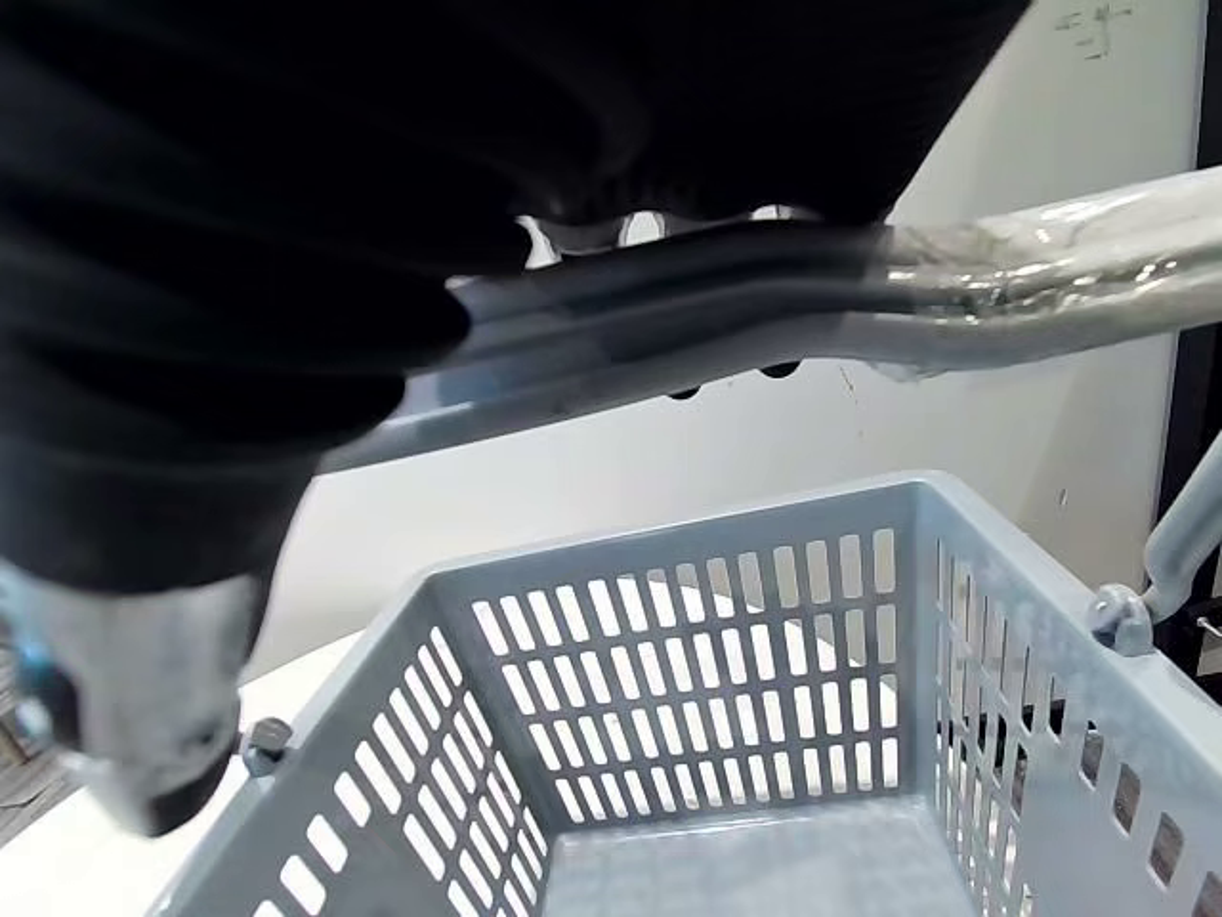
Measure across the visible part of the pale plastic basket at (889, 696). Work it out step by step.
Real size ≈ 25.5 cm
Edges: (319, 696), (1203, 696)
Size in the image = 1203 - 319 = 884 px
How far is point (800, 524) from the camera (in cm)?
26.9
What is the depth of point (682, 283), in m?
0.073
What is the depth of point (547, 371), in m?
0.079
